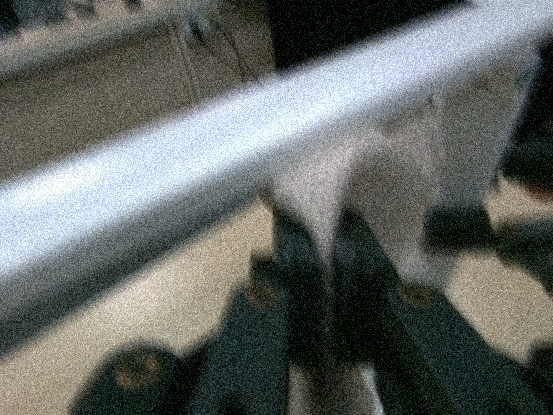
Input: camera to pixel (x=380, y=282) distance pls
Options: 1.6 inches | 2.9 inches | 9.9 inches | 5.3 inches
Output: 2.9 inches
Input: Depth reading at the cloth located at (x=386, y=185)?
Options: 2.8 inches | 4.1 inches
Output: 4.1 inches
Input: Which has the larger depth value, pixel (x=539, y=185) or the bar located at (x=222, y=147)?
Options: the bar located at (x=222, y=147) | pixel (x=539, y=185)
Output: pixel (x=539, y=185)
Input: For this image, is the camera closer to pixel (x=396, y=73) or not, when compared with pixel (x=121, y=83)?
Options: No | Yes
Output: Yes
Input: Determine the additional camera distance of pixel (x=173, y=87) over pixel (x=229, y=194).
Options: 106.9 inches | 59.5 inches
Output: 59.5 inches
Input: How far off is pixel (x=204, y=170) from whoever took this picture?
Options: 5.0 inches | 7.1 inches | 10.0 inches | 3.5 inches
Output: 3.5 inches
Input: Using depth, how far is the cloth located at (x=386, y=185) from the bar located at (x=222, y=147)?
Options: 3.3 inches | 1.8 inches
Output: 1.8 inches
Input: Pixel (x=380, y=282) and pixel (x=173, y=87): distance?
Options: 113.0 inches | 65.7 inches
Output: 65.7 inches
